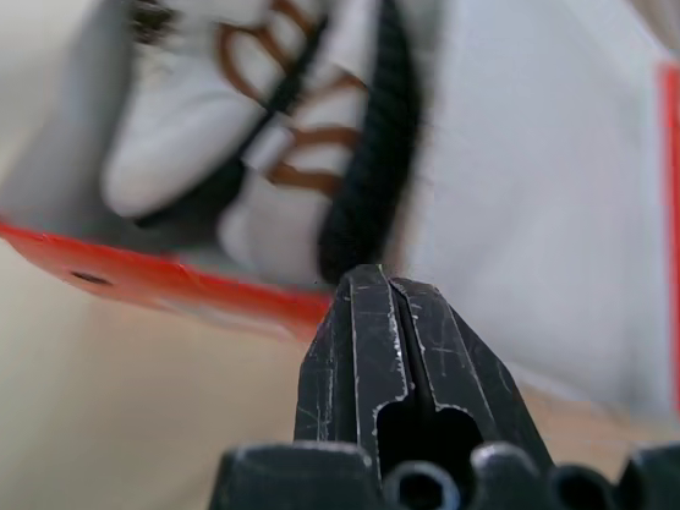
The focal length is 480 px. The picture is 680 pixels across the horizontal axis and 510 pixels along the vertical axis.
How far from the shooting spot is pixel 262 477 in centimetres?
5.4

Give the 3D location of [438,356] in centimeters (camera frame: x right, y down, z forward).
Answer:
(1.4, 1.4, 6.7)

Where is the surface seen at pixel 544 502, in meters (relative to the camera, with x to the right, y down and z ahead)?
(0.023, 0.027, 0.052)

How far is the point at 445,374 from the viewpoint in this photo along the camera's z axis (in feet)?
0.213

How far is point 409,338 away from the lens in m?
0.072

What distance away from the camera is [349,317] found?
2.92 inches

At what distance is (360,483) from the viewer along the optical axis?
0.053 meters

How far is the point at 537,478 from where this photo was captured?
0.180 ft

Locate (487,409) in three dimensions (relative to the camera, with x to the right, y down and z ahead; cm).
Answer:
(1.9, 2.0, 6.2)

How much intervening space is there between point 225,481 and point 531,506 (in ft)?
0.111

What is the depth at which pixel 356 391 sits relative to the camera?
61 millimetres

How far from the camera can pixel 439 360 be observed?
0.219ft

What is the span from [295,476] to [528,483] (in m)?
0.027

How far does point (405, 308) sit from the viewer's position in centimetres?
7.8
